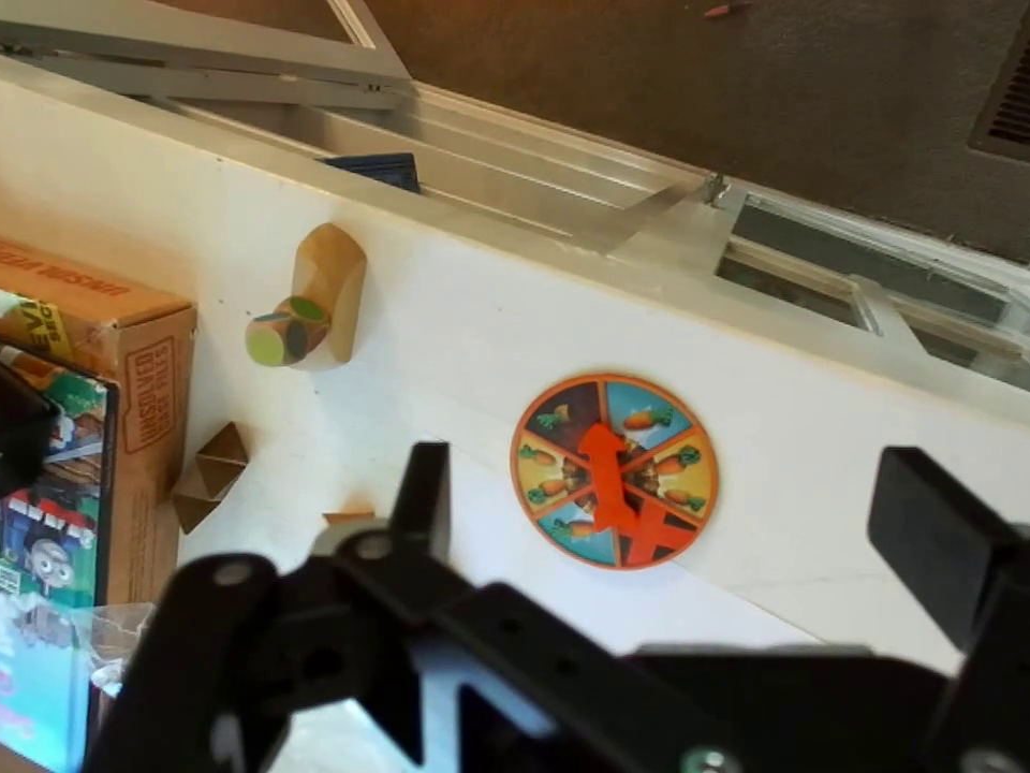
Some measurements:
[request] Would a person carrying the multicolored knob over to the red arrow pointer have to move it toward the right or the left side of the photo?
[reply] Right
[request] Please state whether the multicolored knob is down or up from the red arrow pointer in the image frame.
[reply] Up
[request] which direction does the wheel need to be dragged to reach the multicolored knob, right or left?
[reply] Left
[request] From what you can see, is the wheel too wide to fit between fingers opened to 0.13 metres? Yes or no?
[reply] No
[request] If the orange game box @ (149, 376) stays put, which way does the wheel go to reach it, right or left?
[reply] Left
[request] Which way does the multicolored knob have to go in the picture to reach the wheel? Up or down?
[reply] Down
